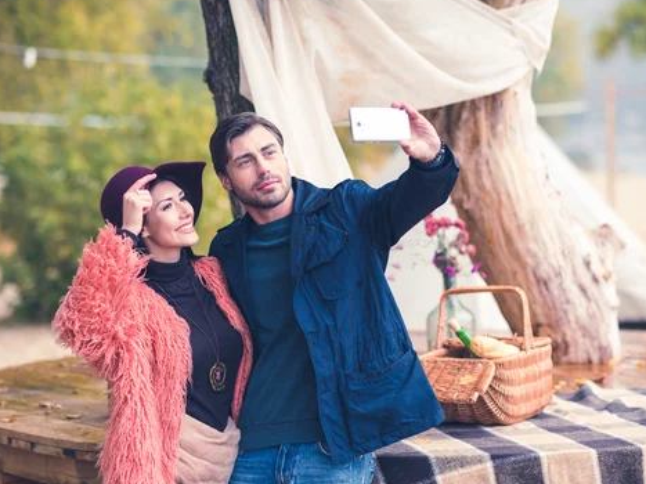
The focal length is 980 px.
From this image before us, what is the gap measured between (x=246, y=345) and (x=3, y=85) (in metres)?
17.1

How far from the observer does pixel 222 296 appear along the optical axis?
8.40 ft

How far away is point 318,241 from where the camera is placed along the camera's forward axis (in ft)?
8.02

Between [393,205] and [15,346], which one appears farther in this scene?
[15,346]

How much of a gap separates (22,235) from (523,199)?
663 centimetres

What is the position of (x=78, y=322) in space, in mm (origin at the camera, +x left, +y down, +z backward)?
(589, 195, -2351)

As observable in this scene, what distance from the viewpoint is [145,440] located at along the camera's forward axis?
2324mm

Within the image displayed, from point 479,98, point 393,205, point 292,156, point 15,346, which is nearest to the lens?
point 393,205

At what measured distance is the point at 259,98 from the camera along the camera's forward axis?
3.30m

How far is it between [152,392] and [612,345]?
7.61 feet

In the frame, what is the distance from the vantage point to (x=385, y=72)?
3.49m

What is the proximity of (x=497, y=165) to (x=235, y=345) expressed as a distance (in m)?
1.81

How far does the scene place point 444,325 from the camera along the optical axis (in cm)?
321

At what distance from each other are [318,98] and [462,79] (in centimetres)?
57

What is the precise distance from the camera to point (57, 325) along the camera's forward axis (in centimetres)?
239

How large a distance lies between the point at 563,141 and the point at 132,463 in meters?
62.6

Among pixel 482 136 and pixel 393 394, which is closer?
pixel 393 394

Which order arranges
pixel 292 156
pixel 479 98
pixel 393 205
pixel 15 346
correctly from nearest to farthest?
pixel 393 205
pixel 292 156
pixel 479 98
pixel 15 346

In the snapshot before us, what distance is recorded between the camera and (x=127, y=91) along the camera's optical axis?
9.86 meters

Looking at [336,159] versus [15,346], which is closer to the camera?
[336,159]

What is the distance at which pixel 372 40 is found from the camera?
3.46 meters

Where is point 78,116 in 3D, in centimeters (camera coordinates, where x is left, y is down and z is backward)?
(242, -124, -969)

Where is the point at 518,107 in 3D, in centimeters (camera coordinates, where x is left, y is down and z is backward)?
(-79, -54, -401)
